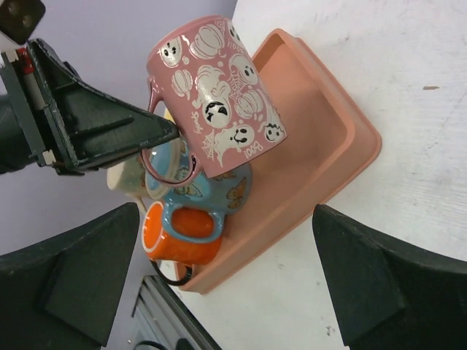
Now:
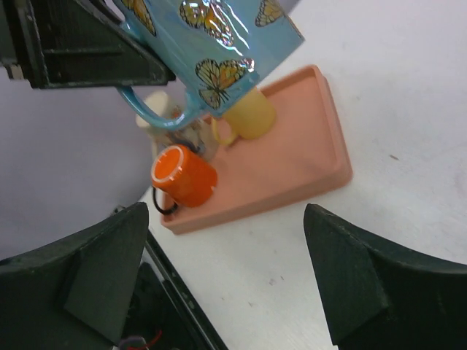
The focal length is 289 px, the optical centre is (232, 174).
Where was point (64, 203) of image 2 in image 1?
hidden
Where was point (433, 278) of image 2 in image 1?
on the gripper
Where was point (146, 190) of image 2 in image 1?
hidden
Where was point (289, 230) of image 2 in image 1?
hidden
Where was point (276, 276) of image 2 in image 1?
[334, 320]
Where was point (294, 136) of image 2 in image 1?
[287, 123]
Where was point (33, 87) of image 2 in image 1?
moved
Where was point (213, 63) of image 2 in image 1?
moved
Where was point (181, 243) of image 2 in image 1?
[213, 304]
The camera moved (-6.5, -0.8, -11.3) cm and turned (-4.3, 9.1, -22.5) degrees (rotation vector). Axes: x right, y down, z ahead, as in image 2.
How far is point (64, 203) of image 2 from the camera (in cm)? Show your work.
Same point in image 1: hidden, so can't triangulate
Estimated depth ≈ 60.2 cm
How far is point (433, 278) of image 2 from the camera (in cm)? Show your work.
Same point in image 1: it moves with the camera, so can't triangulate
Estimated depth ≈ 5.7 cm
